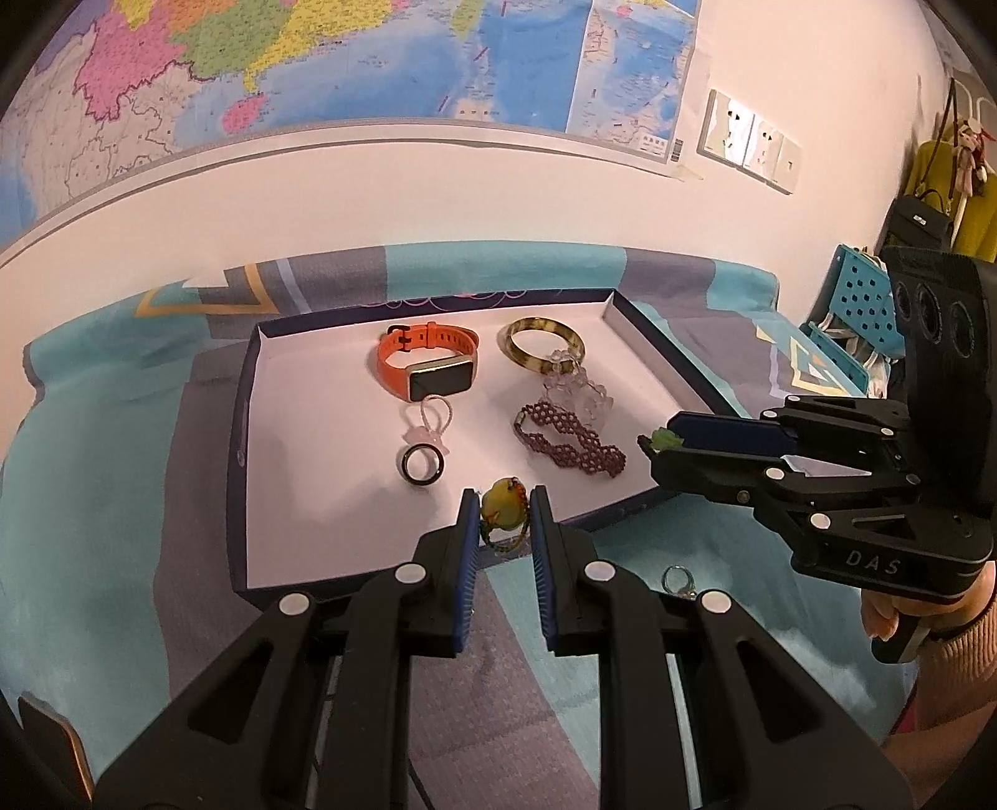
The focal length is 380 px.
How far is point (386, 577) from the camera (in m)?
0.076
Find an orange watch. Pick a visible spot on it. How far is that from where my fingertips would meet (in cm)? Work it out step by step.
Where the fingertips would meet: pixel (500, 501), depth ≈ 13.1 cm
Orange watch: pixel (452, 375), depth ≈ 22.9 cm
Ahead = object depth - fingertip depth = 22.9 - 13.1 = 9.8 cm
Right of the fingertips ≈ -3.0 cm
Down from the fingertips ≈ -5.1 cm
Total distance = √(ahead² + right² + down²) = √(9.8² + (-3.0)² + (-5.1)²) = 11.4 cm
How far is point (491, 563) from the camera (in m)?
0.163
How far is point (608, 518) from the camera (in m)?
0.176
